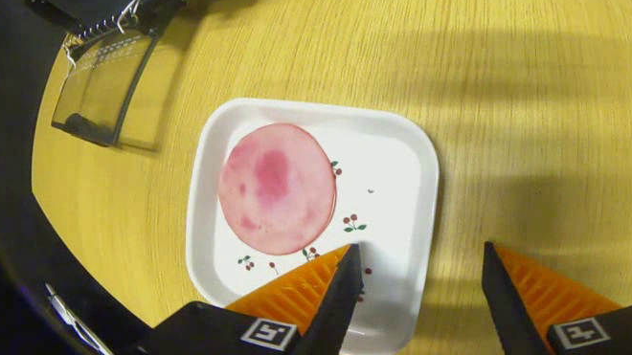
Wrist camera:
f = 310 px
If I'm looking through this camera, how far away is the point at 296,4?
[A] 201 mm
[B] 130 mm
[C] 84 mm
[A]
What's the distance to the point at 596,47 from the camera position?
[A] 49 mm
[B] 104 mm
[B]
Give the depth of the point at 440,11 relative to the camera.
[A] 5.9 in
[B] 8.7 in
[A]
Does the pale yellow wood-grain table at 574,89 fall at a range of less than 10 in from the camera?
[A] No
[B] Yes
[B]
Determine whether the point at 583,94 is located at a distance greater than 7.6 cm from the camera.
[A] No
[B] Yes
[B]
